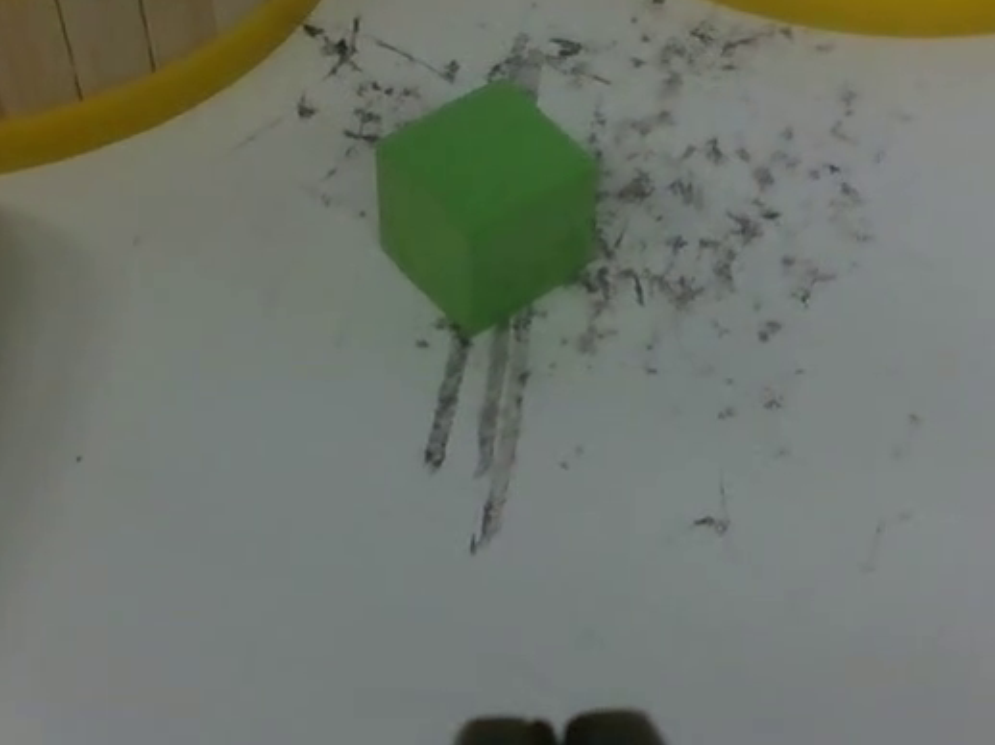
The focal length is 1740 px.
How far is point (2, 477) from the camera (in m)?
0.355
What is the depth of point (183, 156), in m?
0.411
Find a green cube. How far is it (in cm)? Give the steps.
Pixel: (485, 175)
Opposite edges: (393, 260), (581, 148)
Size in pixels = sqrt((581 - 393)^2 + (260 - 148)^2) = 219 px
Physical size: about 4.9 cm
Distance from the camera = focal length * physical size / size in pixels = 1740 * 4.9 / 219 = 38.9 cm
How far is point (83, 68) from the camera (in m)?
0.391
